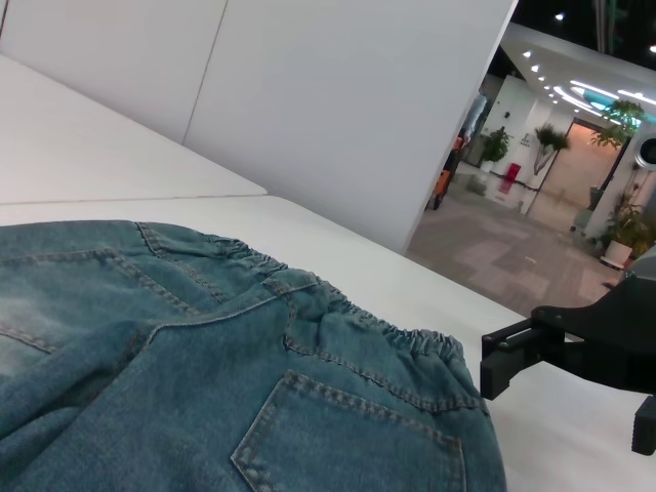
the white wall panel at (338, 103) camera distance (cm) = 89.4
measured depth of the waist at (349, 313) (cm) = 50.0
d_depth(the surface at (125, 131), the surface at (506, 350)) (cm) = 52.9
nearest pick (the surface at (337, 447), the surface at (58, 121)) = surface at (337, 447)
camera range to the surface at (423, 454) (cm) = 36.3
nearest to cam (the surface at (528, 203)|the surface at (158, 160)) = surface at (158, 160)
